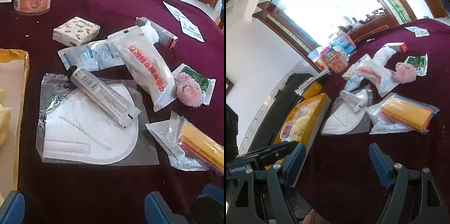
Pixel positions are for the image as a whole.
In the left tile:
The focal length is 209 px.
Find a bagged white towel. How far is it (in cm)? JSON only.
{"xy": [151, 67], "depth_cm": 26.8}
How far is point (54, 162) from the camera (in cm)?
20.4
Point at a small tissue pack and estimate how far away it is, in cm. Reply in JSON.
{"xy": [76, 32], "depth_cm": 31.2}
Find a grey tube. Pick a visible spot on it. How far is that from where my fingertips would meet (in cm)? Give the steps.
Where the fingertips would meet: pixel (84, 192), depth ≈ 13.1 cm
Grey tube: pixel (105, 98), depth ≈ 24.6 cm
Forward = object depth - fingertip depth = 24.6 - 13.1 = 11.5 cm
Right of the fingertips ≈ 2.5 cm
Down from the fingertips ≈ -8.3 cm
Straight-line distance = sqrt(forward^2 + right^2 + down^2) = sqrt(11.5^2 + 2.5^2 + (-8.3)^2) = 14.4 cm
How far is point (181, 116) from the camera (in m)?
0.261
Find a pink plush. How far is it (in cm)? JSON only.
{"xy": [188, 89], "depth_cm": 27.3}
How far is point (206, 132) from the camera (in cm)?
27.3
